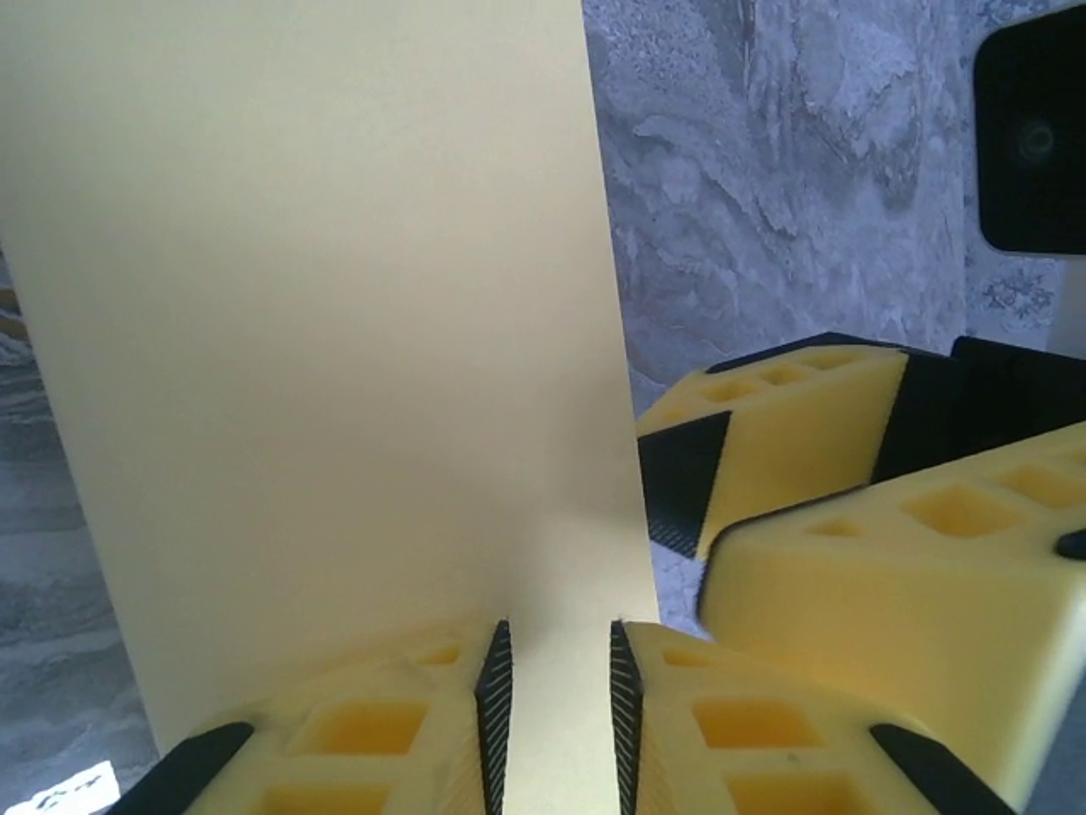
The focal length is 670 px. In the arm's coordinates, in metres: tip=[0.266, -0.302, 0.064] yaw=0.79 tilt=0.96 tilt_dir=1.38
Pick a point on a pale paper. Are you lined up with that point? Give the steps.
Pale paper: at (307, 245)
Going straight down, the gripper lands at: (355, 598)
Gap right in the picture ~ -0.030 m
Gap up in the picture ~ 0.055 m
Picture right, in the arm's axes = (cos(yaw), sin(yaw)) = (cos(0.79), sin(0.79)) = (0.704, 0.710)
Picture up, in the arm's axes = (-sin(yaw), cos(yaw)) = (-0.710, 0.704)
Move = gap right * picture right + gap up * picture up = -0.030 * (0.704, 0.710) + 0.055 * (-0.710, 0.704) = (-0.060, 0.017) m
New position = tip + move = (0.266, -0.302) + (-0.060, 0.017) = (0.206, -0.285) m
Length of the move = sqrt((-0.060)**2 + 0.017**2) = 0.062 m
Lined up (within 0.02 m)? 0.062 >= 0.02, so no
